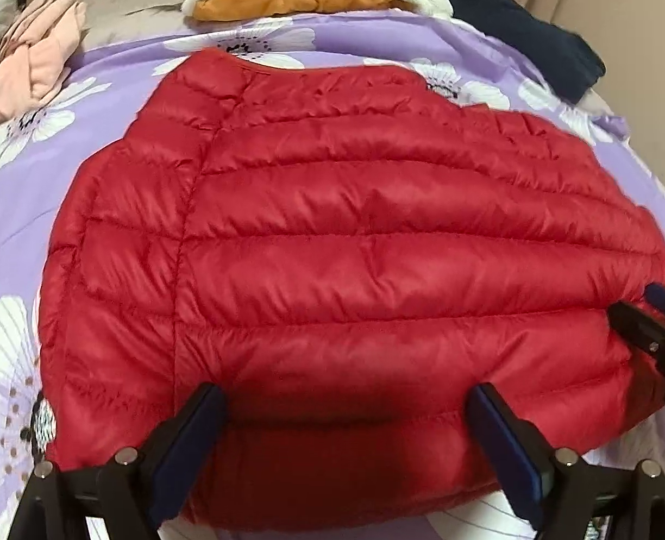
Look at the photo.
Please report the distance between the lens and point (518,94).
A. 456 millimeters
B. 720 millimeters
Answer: A
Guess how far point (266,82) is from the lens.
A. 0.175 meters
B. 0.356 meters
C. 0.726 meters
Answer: A
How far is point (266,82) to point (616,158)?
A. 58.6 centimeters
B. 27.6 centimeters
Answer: A
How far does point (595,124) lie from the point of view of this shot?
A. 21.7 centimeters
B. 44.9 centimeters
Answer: B
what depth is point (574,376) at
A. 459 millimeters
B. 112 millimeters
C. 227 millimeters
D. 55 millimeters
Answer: B
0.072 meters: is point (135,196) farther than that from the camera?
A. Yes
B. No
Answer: A
